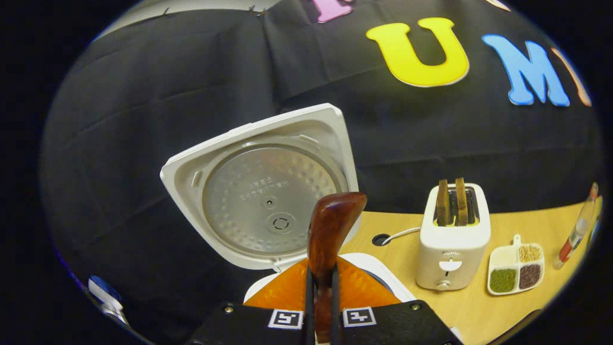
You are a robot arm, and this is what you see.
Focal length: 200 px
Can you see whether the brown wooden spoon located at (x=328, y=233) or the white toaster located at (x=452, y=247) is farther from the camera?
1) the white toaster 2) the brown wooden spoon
1
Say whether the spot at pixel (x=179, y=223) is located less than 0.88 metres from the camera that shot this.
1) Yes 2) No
1
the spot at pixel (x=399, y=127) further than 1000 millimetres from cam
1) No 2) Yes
1
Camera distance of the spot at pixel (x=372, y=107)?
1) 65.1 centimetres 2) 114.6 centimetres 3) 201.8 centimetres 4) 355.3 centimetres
1
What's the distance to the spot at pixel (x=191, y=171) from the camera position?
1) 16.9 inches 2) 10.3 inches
2
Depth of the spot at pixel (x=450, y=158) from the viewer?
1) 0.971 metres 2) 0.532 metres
2
